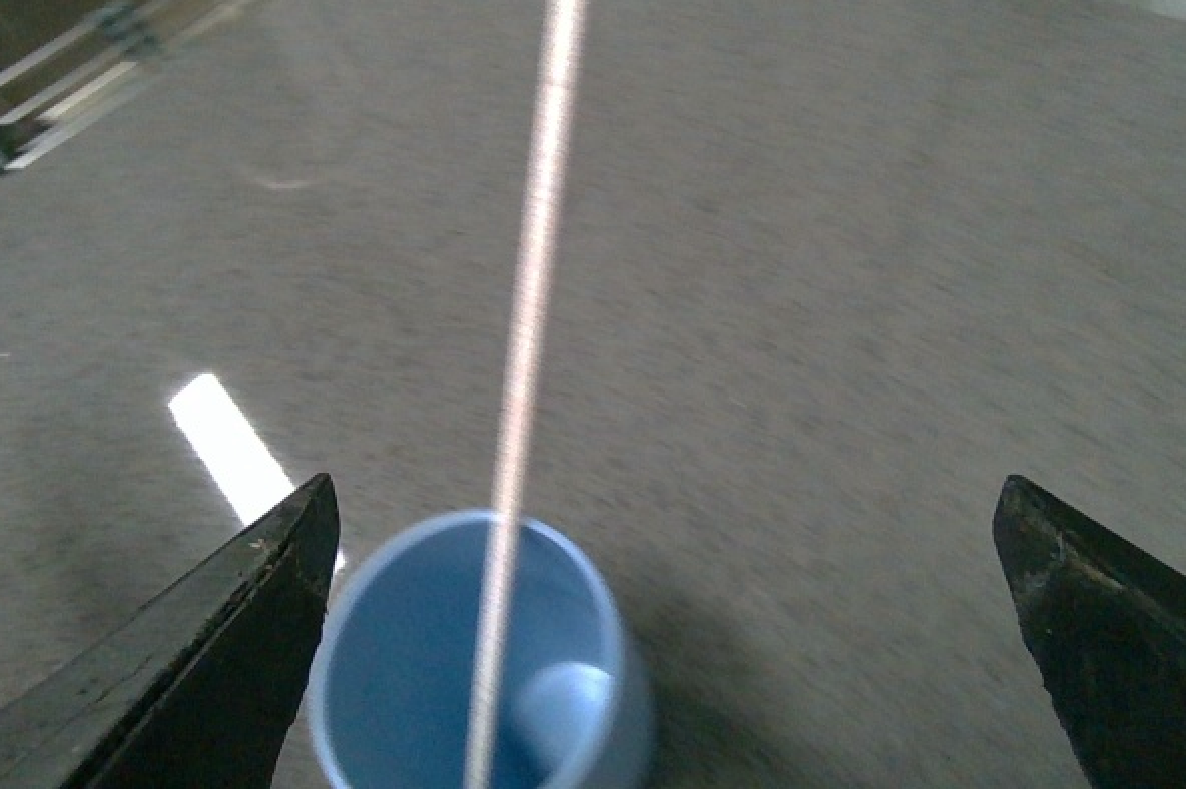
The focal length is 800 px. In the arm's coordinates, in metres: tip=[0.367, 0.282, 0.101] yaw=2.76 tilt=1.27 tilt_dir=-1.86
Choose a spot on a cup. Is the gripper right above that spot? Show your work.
Cup: at (407, 667)
Where the gripper would land: below the image
Offset right in the image ≈ -0.095 m
Offset up in the image ≈ 0.028 m
Image right, in the arm's axes = (cos(yaw), sin(yaw)) = (cos(2.76), sin(2.76)) = (-0.928, 0.372)
Image up, in the arm's axes = (-sin(yaw), cos(yaw)) = (-0.372, -0.928)
Move = offset right * image right + offset up * image up = -0.095 * (-0.928, 0.372) + 0.028 * (-0.372, -0.928) = (0.078, -0.061) m
Target = tip + move = (0.367, 0.282) + (0.078, -0.061) = (0.445, 0.221) m
Length of the move = sqrt(0.078^2 + (-0.061)^2) = 0.099 m
Lined up (within 0.02 m)? 0.099 >= 0.02, so no
